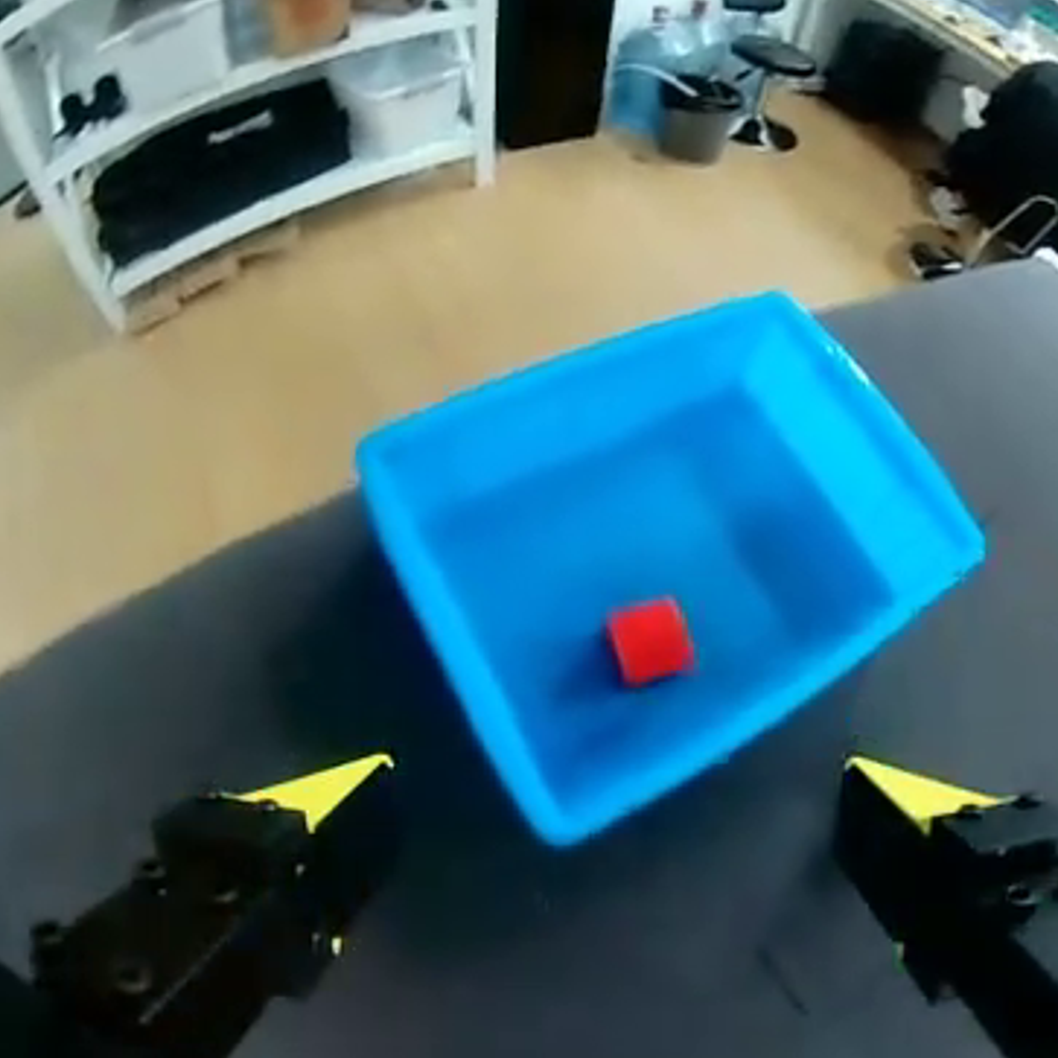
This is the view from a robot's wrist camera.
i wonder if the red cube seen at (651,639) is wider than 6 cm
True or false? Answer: false
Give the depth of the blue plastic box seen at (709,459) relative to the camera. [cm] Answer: Depth: 32.2 cm.
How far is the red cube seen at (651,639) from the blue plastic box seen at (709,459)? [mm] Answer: It's about 119 mm.
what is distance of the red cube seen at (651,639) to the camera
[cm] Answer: Roughly 24.5 cm from the viewpoint.
